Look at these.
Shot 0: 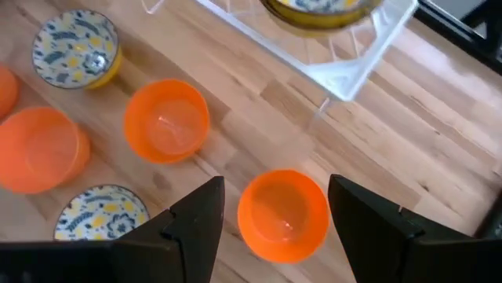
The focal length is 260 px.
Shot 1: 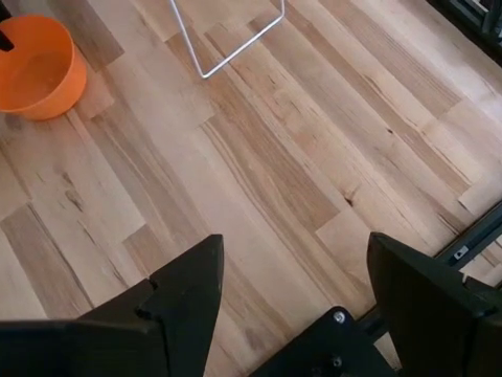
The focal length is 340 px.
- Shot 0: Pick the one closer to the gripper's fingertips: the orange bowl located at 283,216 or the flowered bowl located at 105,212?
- the orange bowl
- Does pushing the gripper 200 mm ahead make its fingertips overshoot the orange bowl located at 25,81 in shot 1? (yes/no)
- no
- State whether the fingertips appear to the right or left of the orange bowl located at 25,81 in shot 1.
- right
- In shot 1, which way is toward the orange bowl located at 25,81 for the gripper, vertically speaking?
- up
